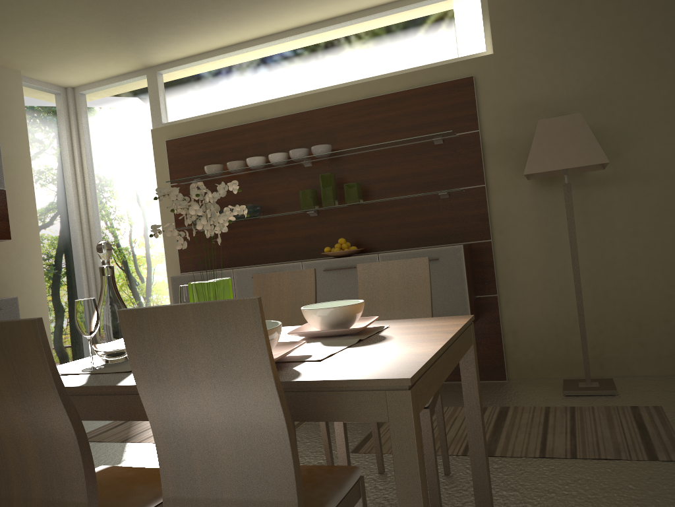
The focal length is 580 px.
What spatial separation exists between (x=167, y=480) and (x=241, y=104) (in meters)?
4.23

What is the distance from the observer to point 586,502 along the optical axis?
90.6 inches

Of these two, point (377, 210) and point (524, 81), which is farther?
point (377, 210)

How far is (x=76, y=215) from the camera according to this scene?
18.9ft

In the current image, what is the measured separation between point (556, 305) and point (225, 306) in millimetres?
3468

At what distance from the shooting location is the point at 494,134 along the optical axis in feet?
14.1

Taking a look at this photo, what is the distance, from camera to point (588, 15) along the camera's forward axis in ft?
13.2

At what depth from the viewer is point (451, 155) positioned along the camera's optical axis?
14.4 ft

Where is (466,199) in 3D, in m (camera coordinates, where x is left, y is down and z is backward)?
(-0.96, -0.40, -4.35)

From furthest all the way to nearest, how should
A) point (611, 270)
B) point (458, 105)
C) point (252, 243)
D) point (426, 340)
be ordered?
point (252, 243)
point (458, 105)
point (611, 270)
point (426, 340)

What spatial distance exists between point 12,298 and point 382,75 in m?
3.38

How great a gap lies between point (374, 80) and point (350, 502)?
144 inches

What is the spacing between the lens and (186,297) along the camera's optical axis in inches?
90.3

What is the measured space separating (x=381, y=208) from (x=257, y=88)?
159 cm

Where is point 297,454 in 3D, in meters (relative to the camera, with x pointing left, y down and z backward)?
(0.09, 0.46, -1.33)

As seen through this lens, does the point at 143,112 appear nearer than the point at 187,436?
No

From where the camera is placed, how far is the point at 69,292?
18.4 feet

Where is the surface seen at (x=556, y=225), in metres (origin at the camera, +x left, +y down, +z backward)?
(-1.56, -0.20, -4.17)

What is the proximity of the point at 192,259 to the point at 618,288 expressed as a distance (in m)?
3.47

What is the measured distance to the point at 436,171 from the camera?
4.42 m

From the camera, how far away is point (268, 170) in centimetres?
493

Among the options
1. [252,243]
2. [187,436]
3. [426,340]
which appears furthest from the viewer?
[252,243]

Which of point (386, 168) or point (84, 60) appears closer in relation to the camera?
point (386, 168)
